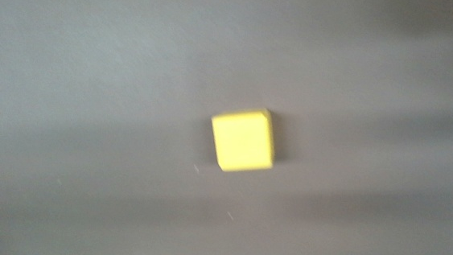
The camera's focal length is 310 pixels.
the yellow block at (x=244, y=137) width (real): 53 mm
